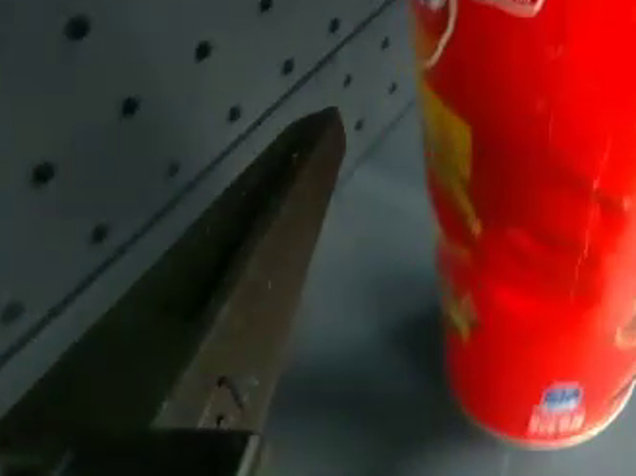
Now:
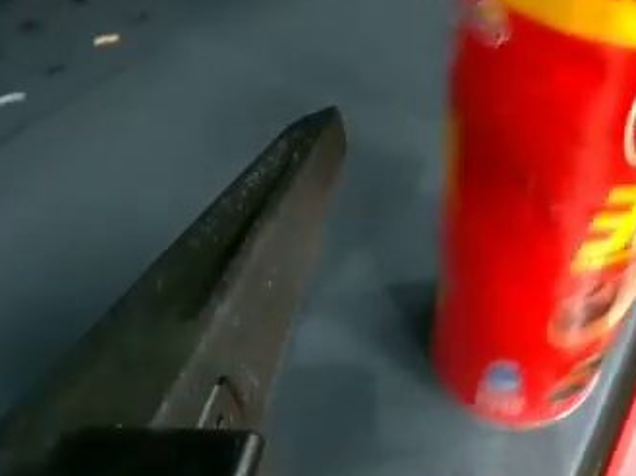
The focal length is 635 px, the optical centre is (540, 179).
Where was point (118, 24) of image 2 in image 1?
hidden
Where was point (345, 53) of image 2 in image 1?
hidden
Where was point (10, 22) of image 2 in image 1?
[181, 224]
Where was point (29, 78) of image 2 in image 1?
hidden
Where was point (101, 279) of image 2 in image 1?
out of view
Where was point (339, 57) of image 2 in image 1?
hidden
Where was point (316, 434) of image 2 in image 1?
out of view
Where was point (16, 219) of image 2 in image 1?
out of view
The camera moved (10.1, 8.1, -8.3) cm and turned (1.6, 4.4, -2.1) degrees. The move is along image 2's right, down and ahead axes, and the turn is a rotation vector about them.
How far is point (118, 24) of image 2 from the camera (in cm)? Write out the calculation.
Match in image 1: hidden, so can't triangulate
Depth ≈ 30.6 cm
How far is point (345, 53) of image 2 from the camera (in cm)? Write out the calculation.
Match in image 1: hidden, so can't triangulate
Depth ≈ 34.1 cm
